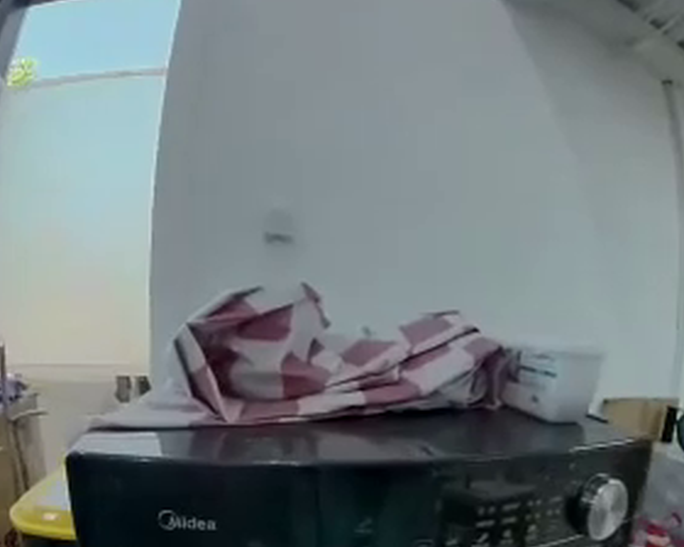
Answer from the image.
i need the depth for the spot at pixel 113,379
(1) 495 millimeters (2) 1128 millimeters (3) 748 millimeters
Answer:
(2) 1128 millimeters
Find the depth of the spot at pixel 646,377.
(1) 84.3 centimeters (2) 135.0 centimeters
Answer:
(2) 135.0 centimeters
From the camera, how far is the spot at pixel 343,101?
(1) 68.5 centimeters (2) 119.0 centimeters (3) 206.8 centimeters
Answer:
(2) 119.0 centimeters
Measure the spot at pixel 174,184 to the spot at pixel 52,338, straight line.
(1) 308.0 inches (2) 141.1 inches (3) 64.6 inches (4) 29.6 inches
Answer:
(4) 29.6 inches
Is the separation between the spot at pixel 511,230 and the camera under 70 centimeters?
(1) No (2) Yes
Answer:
(1) No
